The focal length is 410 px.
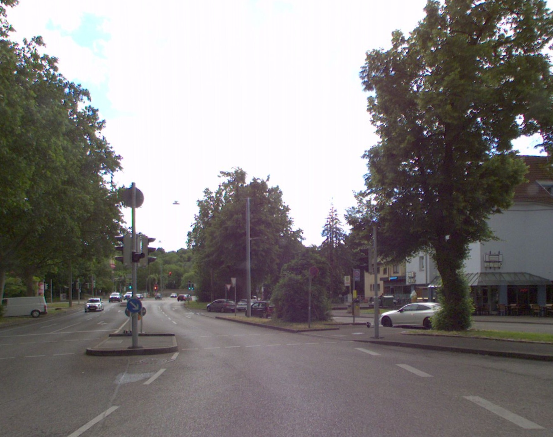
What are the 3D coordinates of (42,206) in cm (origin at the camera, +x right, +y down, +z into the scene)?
(-1360, -57, 2476)

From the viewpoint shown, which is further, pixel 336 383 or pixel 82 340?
pixel 82 340

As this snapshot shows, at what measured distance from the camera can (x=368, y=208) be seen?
55.2 feet

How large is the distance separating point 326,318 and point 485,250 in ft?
51.7

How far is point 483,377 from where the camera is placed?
23.5ft

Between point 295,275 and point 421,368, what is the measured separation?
1379 centimetres

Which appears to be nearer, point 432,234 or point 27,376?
point 27,376

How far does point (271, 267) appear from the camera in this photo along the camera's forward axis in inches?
2270

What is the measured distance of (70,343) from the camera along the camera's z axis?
13836mm

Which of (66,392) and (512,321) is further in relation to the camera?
(512,321)

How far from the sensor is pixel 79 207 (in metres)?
25.7

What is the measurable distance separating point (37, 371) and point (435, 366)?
339 inches

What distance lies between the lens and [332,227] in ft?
201

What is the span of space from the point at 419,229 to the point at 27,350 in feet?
43.8

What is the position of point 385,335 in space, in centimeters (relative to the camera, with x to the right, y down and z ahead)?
(423, 441, 1506)

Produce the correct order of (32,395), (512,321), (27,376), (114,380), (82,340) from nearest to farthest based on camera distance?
1. (32,395)
2. (114,380)
3. (27,376)
4. (82,340)
5. (512,321)

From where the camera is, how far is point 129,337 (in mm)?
15165

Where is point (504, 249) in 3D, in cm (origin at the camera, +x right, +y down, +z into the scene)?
(1777, 244, 3129)

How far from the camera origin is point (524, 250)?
31.5 metres

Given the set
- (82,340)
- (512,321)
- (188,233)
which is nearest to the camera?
(82,340)

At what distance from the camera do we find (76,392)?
253 inches

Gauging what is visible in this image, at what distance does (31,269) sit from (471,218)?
45.4 m

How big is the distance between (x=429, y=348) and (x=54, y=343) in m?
12.8
